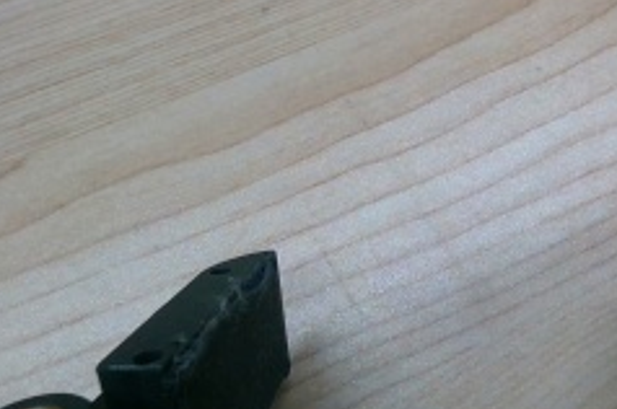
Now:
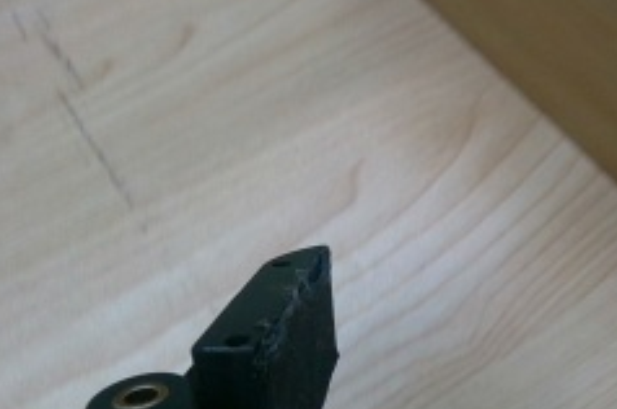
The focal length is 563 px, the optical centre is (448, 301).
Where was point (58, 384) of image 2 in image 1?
[146, 169]
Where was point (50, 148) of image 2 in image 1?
out of view
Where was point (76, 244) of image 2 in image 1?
[181, 19]
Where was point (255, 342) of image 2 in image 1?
on the gripper
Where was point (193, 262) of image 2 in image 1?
[326, 49]
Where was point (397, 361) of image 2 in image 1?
[601, 183]
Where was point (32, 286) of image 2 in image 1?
[123, 59]
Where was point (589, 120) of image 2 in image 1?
out of view
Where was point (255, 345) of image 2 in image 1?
on the gripper
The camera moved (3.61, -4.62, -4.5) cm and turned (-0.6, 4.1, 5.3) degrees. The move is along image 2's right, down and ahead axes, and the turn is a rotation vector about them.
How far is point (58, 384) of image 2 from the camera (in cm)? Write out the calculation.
In image 1: (146, 169)
Lens distortion: small
Corrected for the turn = (146, 169) rotated by (0.6, -4.1, -5.3) degrees = (79, 189)
Parallax in y = 189 - 384 = -195 px
Pixels from centre = 189 - 301 = -112 px
Depth = (focal length · move down - pixels from centre · move ahead) / parallax = (563 · (-4.62) - (-112) · (-4.5)) / (-195) = (-2601.06 - 504) / (-195) = -3105.06 / (-195) = 15.9 cm
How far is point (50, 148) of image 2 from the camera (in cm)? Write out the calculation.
In image 1: out of view, so can't triangulate
Estimated depth ≈ 19.2 cm
